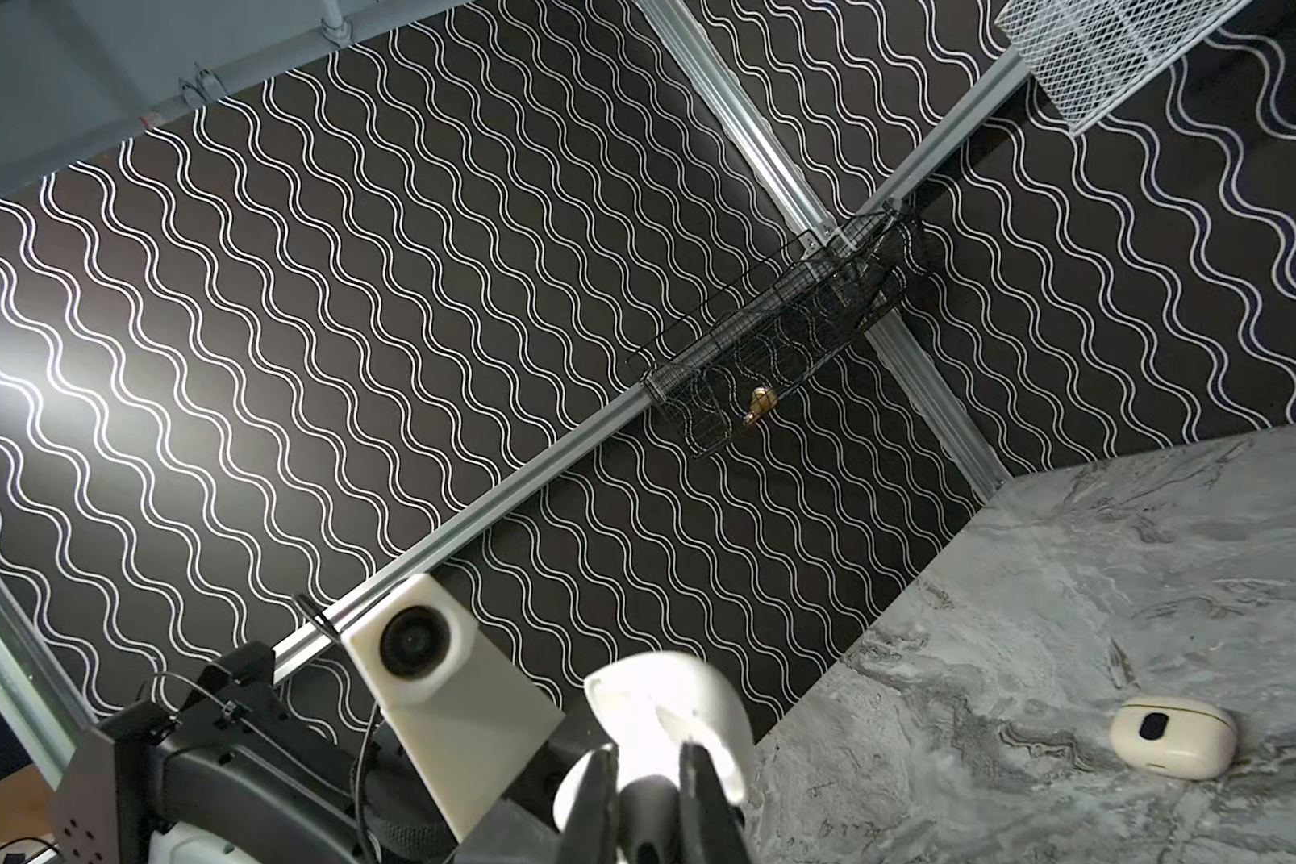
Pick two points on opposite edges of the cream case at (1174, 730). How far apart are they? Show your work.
Actual span ≈ 4.3 cm
Opposite edges: (1166, 776), (1181, 698)
Apparent span = √((1181 − 1166)² + (776 − 698)²) = 79 px
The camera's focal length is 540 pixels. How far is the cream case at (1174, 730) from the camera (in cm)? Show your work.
Depth = focal length × actual span ÷ apparent span = 540 × 4.3 ÷ 79 = 29.4 cm
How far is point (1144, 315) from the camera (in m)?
0.556
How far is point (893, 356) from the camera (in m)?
0.812
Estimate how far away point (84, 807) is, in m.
0.311
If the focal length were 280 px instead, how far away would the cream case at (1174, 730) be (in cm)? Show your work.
Depth = focal length × actual span ÷ apparent span = 280 × 4.3 ÷ 79 = 15.2 cm
